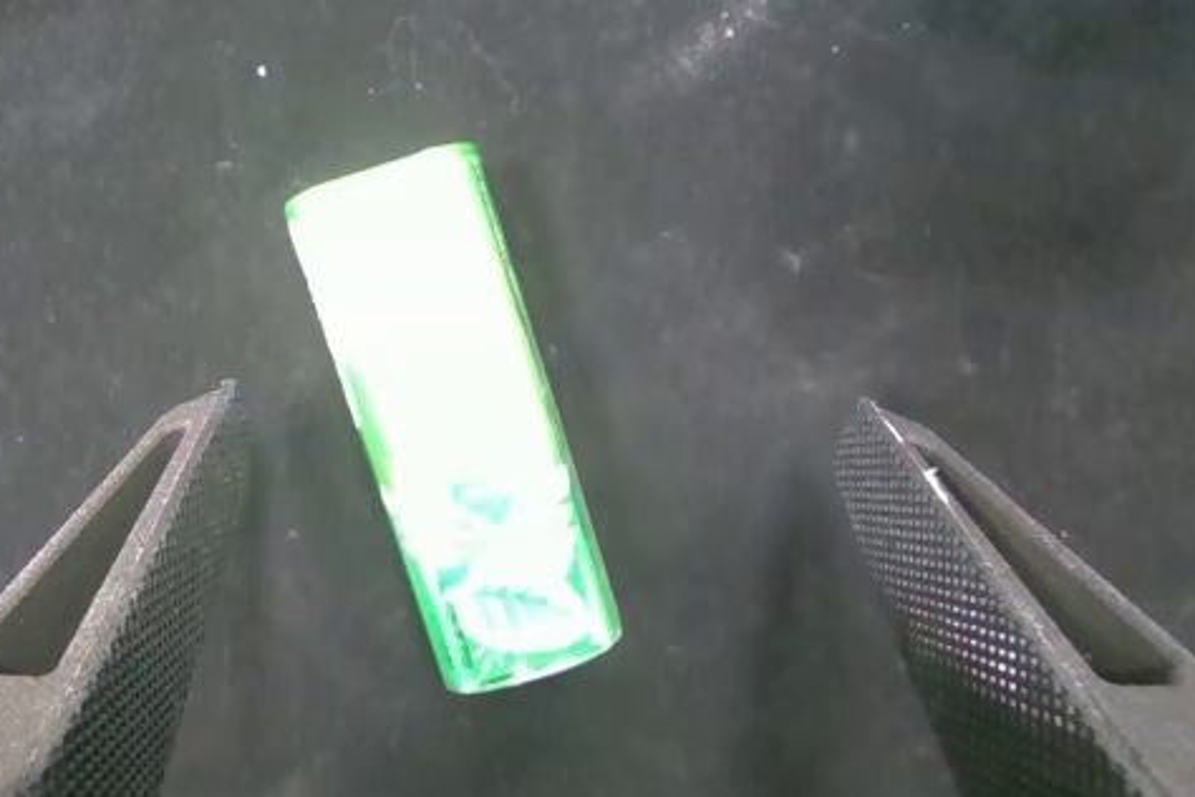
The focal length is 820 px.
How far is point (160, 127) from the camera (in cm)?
12.5
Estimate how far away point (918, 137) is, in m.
0.130
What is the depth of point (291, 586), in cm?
13.7
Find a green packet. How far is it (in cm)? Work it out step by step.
Position in the image: (394, 225)
Endpoints: (376, 168), (534, 676)
Size in pixels = √((534 − 376)² + (676 − 168)²) = 532 px
True size ≈ 7.7 cm
Distance from the camera = focal length × true size ÷ size in pixels = 820 × 7.7 ÷ 532 = 11.9 cm
